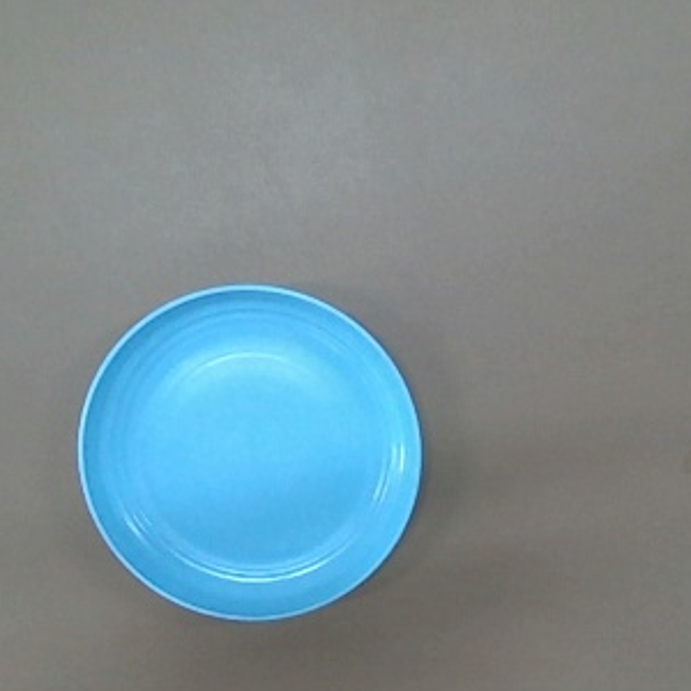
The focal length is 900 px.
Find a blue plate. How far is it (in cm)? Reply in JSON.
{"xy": [249, 441], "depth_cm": 53.2}
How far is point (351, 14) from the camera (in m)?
0.492
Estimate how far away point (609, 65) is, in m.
0.501
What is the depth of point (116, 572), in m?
0.553
